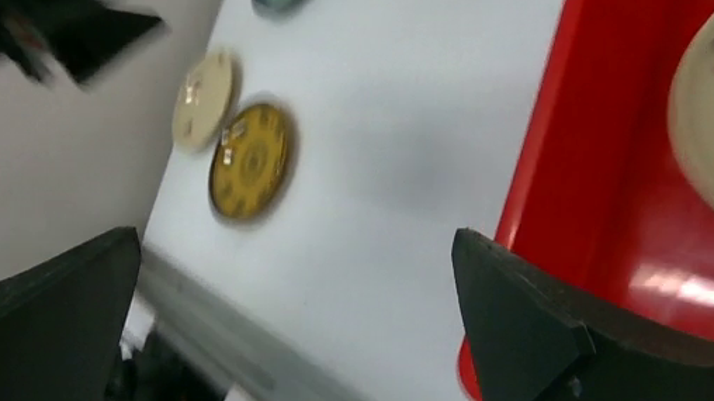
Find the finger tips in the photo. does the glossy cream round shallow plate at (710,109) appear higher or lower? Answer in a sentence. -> The glossy cream round shallow plate at (710,109) is higher in the photo.
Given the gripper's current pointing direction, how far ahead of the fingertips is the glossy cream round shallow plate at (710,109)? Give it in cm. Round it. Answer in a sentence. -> Looking down the gripper's axis, the fingertips are behind the glossy cream round shallow plate at (710,109) by 12 centimeters.
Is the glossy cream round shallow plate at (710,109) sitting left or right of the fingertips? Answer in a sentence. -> Relative to the end effector, the glossy cream round shallow plate at (710,109) falls on the right.
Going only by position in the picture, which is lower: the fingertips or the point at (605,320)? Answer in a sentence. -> The point at (605,320) is lower in the picture.
